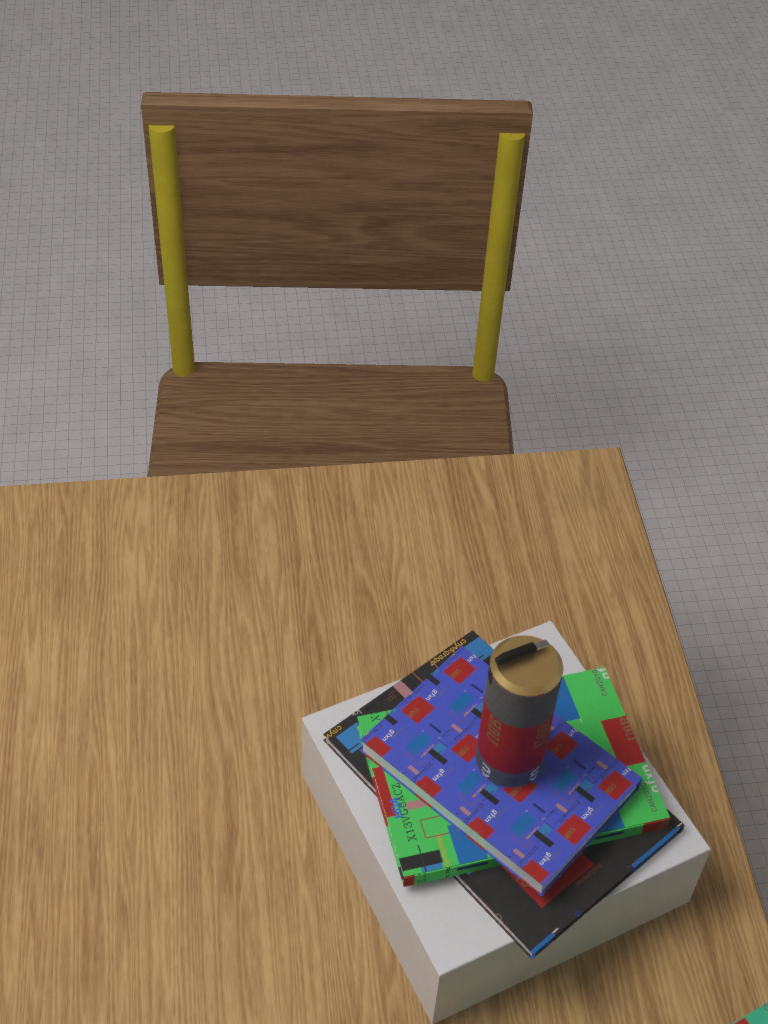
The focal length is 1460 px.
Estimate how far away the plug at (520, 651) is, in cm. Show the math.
Real span ≈ 4.2 cm
Edges: (495, 661), (547, 642)
Apparent span = √((547 − 495)² + (661 − 642)²) = 55 px
Distance = focal length × real span / apparent span = 1460 × 4.2 / 55 = 111.5 cm
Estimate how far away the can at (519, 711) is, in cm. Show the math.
Real span ≈ 5.2 cm
Edges: (483, 704), (552, 718)
Apparent span = √((552 − 483)² + (718 − 704)²) = 70 px
Distance = focal length × real span / apparent span = 1460 × 5.2 / 70 = 108.5 cm
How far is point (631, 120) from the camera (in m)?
3.05
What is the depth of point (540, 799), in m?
1.13
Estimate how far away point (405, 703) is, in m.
1.18
